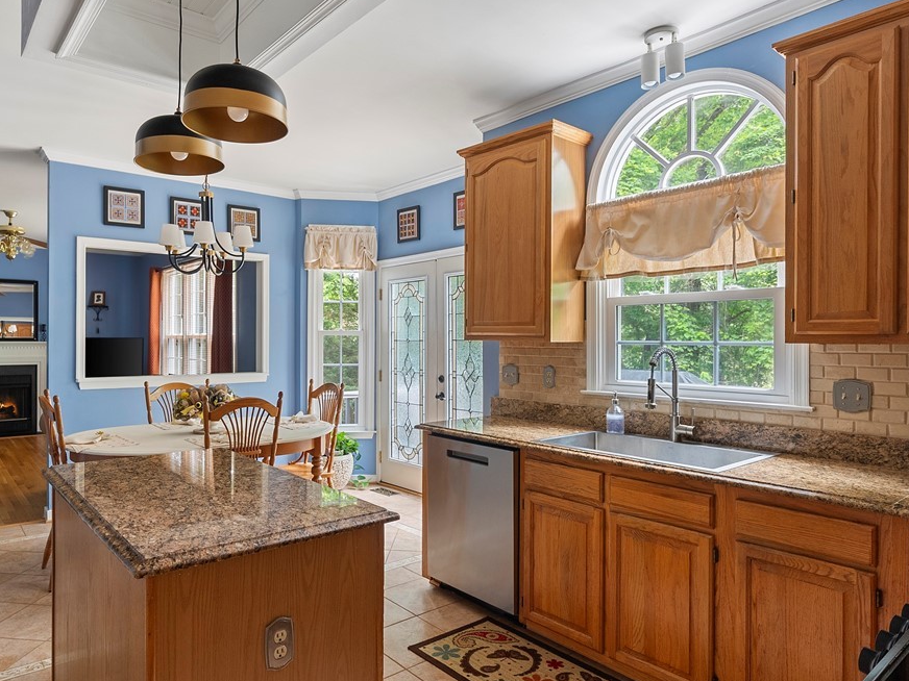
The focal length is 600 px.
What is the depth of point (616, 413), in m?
2.75
